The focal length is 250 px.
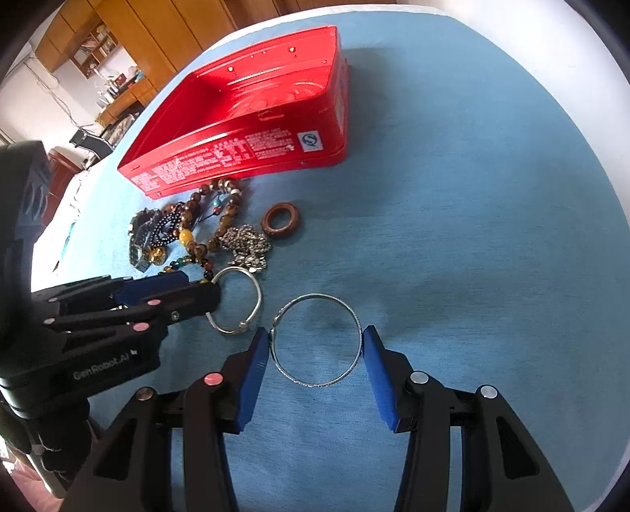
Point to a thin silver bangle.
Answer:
[315, 340]

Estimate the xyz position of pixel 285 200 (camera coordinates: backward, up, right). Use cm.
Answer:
(-19.2, 4.5, -2.4)

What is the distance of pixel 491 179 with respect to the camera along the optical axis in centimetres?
15.6

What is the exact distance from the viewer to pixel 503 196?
5.80 inches

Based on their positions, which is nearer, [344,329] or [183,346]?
[344,329]

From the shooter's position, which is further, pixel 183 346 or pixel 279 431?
pixel 183 346

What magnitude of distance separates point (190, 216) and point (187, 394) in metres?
0.184

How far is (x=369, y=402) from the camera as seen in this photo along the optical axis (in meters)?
0.118

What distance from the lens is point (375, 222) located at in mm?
164

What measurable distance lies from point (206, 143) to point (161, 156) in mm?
56

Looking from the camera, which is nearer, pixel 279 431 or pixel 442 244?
pixel 279 431

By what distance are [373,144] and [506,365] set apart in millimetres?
200

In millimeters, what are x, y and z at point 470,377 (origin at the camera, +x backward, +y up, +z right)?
(-108, -70, 91)

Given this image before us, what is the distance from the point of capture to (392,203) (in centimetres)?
16.7

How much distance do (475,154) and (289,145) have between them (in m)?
0.162

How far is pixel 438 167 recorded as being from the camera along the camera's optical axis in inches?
6.73

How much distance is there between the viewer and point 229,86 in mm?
319

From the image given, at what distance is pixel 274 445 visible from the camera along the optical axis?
0.118 metres
